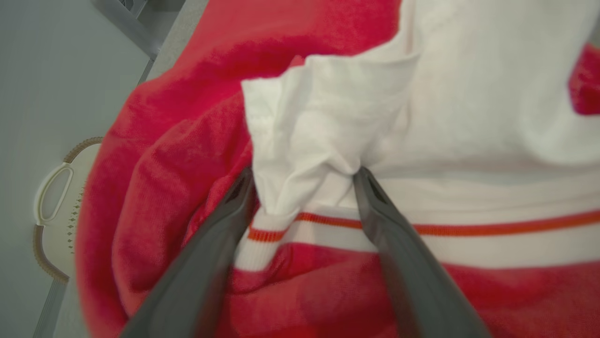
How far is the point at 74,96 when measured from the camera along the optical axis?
1.345 ft

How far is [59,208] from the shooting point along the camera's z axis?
1.377 ft

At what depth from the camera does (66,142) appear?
1.366 ft

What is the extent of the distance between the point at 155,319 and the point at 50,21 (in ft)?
1.80

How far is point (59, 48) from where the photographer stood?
1.208 feet

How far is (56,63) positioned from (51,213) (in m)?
0.28

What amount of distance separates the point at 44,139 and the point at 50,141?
1.2 centimetres

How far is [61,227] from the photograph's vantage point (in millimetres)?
420

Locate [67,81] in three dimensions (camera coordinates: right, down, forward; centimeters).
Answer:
(-42.1, -14.6, 39.4)

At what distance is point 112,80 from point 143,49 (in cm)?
11.4

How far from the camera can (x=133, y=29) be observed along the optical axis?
1.569ft

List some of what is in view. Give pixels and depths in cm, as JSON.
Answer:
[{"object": "pale plastic basket", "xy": [52, 206], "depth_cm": 41.2}]

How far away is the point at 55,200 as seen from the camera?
0.41 meters

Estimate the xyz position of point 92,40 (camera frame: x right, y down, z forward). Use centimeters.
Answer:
(-39.3, -23.1, 41.4)

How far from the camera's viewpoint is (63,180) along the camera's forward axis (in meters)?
0.42
